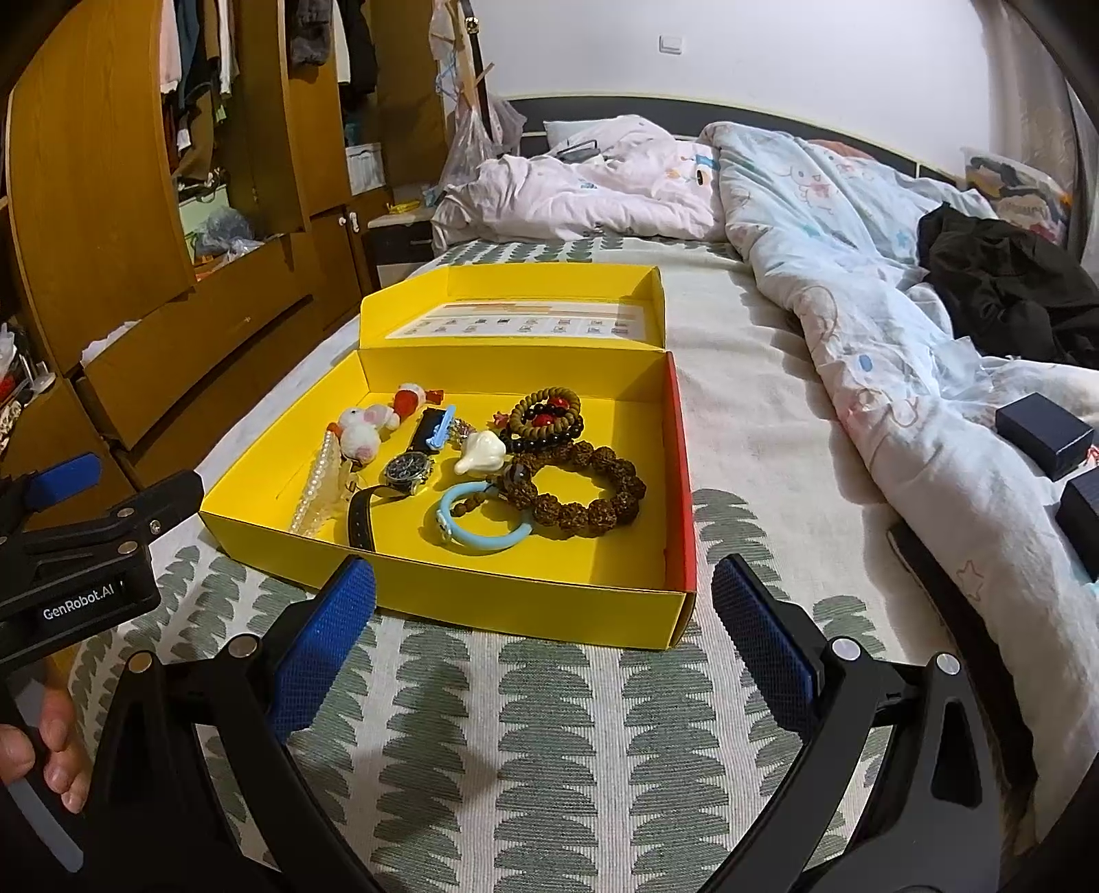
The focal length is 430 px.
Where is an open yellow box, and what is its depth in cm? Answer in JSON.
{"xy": [516, 605], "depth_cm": 19.3}
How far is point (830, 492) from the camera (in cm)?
28.6
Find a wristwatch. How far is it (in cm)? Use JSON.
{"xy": [408, 473], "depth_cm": 31.4}
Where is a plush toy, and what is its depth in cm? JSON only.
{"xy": [361, 426], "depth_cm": 33.2}
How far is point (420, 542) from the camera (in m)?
0.27
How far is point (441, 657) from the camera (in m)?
0.21
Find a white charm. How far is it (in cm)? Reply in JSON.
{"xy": [480, 453], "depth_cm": 29.5}
